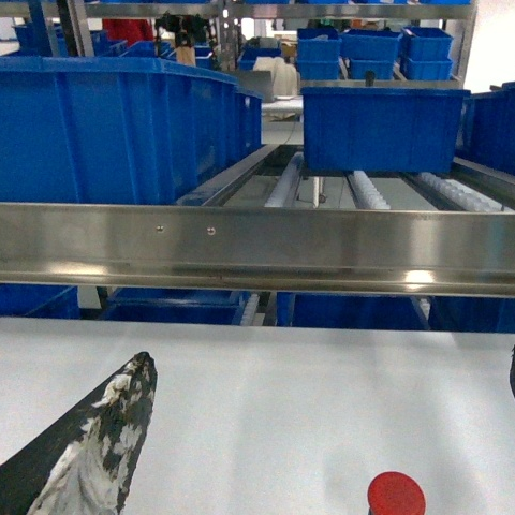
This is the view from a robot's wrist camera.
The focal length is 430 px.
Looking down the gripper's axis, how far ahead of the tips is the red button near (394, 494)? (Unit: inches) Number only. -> 3.7
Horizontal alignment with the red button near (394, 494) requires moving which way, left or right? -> right
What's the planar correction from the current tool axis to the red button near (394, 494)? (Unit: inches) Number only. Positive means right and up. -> (2.1, -8.1)
